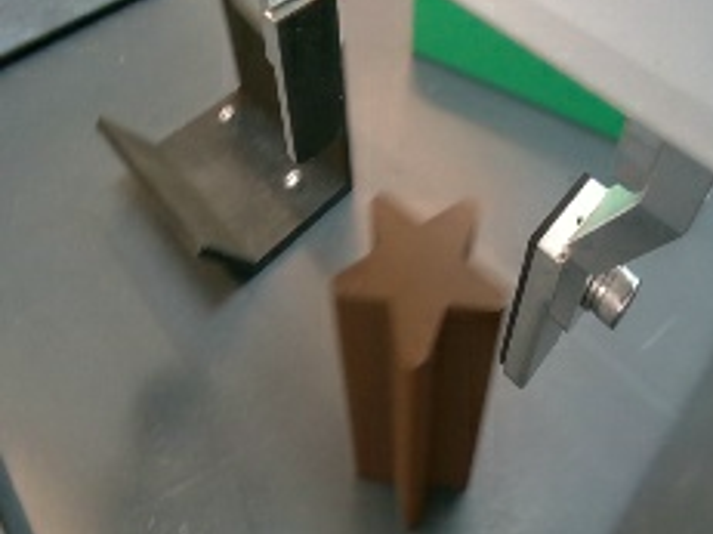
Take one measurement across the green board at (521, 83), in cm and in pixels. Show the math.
Real size ≈ 14.6 cm
Opposite edges: (415, 14), (590, 129)
Size in the image = sqrt((590 - 415)^2 + (129 - 14)^2) = 209 px
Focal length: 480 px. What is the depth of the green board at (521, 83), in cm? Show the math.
Depth = focal length * real size / size in the image = 480 * 14.6 / 209 = 33.5 cm
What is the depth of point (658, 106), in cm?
6.6
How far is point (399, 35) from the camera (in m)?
0.40
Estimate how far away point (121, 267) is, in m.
0.29
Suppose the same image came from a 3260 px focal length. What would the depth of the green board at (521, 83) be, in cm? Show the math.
Depth = focal length * real size / size in the image = 3260 * 14.6 / 209 = 227.7 cm
